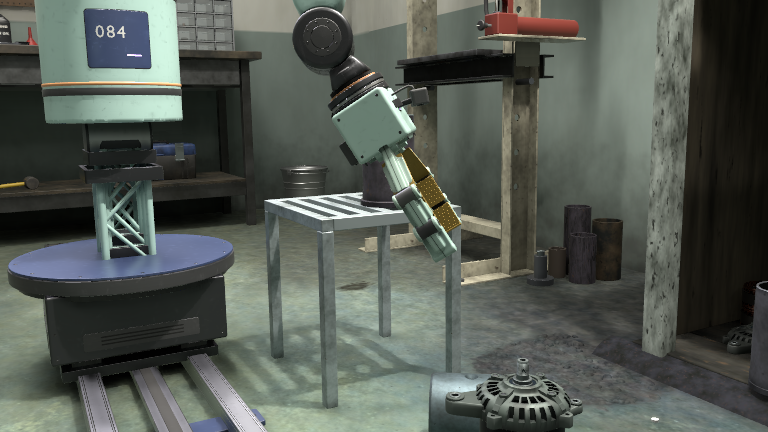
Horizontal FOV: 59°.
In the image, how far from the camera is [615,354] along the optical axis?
5.120ft

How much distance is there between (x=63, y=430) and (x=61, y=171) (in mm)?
2624

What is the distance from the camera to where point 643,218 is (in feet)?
7.723

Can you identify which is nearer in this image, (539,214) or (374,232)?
(539,214)

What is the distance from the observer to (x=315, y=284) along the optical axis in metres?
2.287

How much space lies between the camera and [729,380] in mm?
1354

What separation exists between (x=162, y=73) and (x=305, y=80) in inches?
107.09

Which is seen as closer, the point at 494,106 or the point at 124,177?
the point at 124,177

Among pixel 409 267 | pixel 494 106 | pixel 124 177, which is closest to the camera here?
pixel 124 177

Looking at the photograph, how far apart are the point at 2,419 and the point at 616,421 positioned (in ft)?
3.864

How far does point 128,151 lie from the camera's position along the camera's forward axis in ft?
4.880

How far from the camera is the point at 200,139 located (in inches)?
152.45

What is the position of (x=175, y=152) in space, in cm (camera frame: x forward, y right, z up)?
(341.2, -105.8, 32.2)

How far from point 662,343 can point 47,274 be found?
4.329ft

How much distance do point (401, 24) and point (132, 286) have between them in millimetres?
2685

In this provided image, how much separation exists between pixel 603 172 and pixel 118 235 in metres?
1.734

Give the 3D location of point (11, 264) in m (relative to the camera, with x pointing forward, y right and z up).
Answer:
(1.477, -0.818, -0.107)

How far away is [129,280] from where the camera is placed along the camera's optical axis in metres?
1.357

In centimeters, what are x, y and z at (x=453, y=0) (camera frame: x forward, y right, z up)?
(324.0, 33.5, 103.9)

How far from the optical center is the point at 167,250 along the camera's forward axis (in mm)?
1602

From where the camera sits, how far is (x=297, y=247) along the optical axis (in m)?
2.913

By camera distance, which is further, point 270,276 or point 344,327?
point 344,327

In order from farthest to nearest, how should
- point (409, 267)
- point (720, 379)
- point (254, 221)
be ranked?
point (254, 221) → point (409, 267) → point (720, 379)
